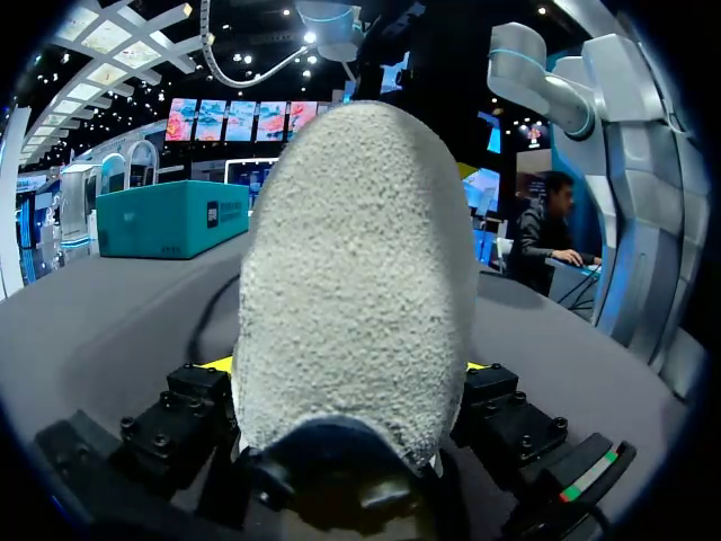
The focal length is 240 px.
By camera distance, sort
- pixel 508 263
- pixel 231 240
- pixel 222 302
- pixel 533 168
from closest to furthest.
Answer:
pixel 222 302 → pixel 231 240 → pixel 508 263 → pixel 533 168

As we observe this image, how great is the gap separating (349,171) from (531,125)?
484.6 cm

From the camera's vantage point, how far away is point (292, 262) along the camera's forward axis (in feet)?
0.181

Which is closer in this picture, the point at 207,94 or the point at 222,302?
the point at 222,302

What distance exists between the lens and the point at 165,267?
30.2 cm

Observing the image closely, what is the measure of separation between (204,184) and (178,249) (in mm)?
136

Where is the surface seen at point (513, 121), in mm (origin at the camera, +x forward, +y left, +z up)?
(3007, -2964, 2745)

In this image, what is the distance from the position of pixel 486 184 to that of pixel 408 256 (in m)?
3.283

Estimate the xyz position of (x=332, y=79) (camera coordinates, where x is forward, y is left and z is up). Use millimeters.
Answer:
(3958, 427, 4135)

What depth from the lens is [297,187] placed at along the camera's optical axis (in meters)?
0.056

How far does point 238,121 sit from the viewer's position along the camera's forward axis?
3.857 metres

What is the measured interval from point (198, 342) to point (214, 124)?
5456mm

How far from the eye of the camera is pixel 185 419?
4.5 cm

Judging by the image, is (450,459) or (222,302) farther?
(222,302)

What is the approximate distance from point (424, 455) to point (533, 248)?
1.421 metres

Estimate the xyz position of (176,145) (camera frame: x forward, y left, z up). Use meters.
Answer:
(3.504, 3.731, 2.623)

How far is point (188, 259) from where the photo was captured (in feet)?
1.159

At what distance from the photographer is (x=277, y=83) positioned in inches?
148.86

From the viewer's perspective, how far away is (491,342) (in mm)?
186

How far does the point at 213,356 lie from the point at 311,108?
216.31 inches

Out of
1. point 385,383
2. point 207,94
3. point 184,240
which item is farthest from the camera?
point 207,94

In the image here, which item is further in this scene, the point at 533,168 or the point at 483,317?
the point at 533,168

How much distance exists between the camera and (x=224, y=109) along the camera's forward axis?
3650mm
